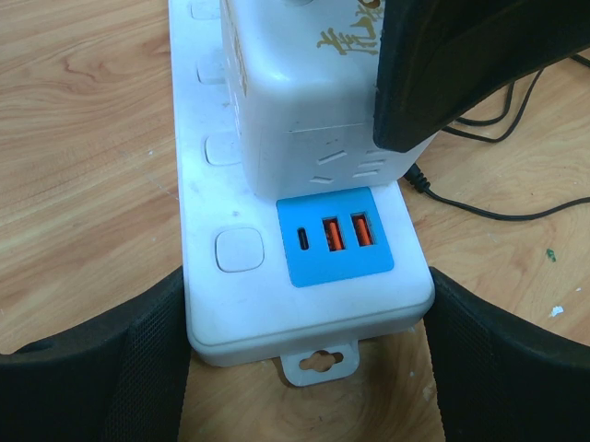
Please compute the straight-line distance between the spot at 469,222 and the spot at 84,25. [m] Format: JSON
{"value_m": 0.230}
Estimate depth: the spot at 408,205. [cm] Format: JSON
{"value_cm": 17.5}
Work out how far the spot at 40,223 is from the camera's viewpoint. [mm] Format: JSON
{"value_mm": 166}
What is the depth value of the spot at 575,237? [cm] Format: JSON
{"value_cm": 16.9}
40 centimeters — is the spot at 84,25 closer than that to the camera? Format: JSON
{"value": true}
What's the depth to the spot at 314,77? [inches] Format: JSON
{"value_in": 3.2}
